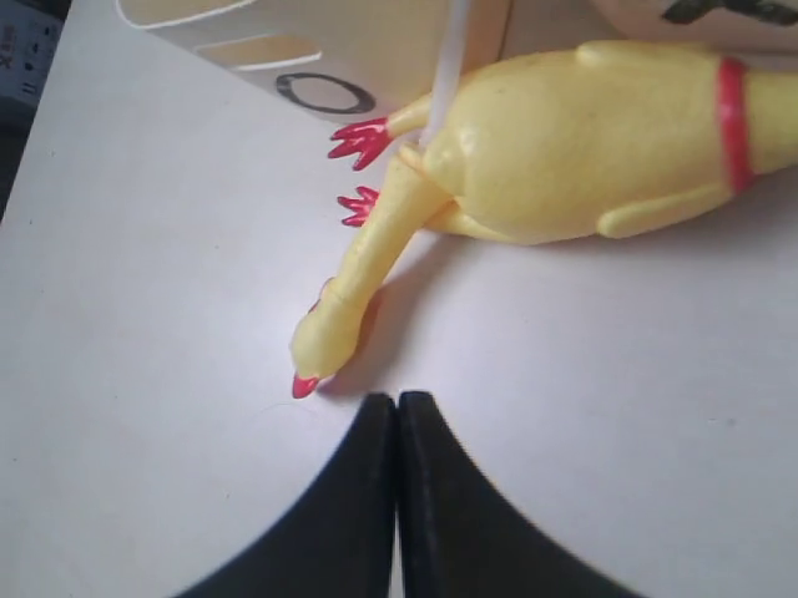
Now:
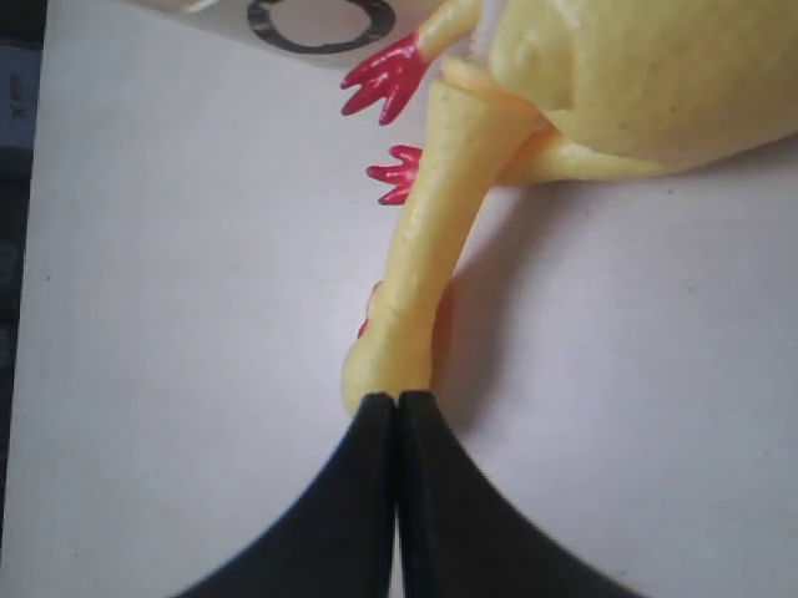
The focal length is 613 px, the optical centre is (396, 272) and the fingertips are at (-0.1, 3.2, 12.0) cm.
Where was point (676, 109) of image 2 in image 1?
[515, 211]
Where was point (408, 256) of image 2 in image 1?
[356, 263]
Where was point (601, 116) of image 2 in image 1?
[478, 205]
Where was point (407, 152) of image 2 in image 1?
[368, 193]
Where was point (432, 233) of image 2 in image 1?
[375, 251]
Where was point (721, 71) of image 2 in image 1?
[537, 197]
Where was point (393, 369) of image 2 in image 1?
[333, 337]
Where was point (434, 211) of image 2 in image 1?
[379, 236]
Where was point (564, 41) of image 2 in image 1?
[462, 162]
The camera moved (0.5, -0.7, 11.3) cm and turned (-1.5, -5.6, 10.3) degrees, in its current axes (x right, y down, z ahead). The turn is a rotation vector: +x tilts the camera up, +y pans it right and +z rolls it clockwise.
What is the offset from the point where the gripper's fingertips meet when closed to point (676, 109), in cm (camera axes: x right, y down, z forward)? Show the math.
Match in image 1: (515, 211)
Lens distortion: small
With the camera's turn undone = (515, 211) rotated by (1.5, 5.6, -10.3) degrees = (564, 167)
Shift in x = 564 - 676 = -112 px
Pixels from centre = 564 - 396 = 168 px
Depth = (focal length * move right - pixels from centre * move ahead) / shift = (613 * 0.5 - 168 * 11.3) / (-112) = (306.5 - 1898.4) / (-112) = -1591.9 / (-112) = 14.2 cm
Right of the camera = (x - centre x) * depth / focal length = (676 - 396) * 14.2 / 613 = 6.5 cm
Down from the camera = (y - centre y) * depth / focal length = (109 - 272) * 14.2 / 613 = -3.8 cm
From the fingertips = (right, down, depth) - fingertips = (6.5, -3.8, 14.2) - (-0.1, 3.2, 12.0) = (6.6, -7.0, 2.2) cm
If I closed now, would that point be between the fingertips? no
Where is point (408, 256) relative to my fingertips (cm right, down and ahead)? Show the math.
Match in image 1: (356, 263)
Lens distortion: small
With the camera's turn undone = (356, 263) rotated by (1.5, 5.6, -10.3) degrees = (413, 249)
Shift in y = 249 - 256 = -7 px, too small to triangulate
Depth by eye ≈ 22.1 cm
Right of the camera = (x - centre x) * depth / focal length = (408 - 396) * 22.1 / 613 = 0.4 cm
Down from the camera = (y - centre y) * depth / focal length = (256 - 272) * 22.1 / 613 = -0.6 cm
From the fingertips = (right, down, depth) - fingertips = (0.4, -0.6, 22.1) - (-0.1, 3.2, 12.0) = (0.5, -3.8, 10.1) cm
If I closed now, would that point be between the fingertips? no
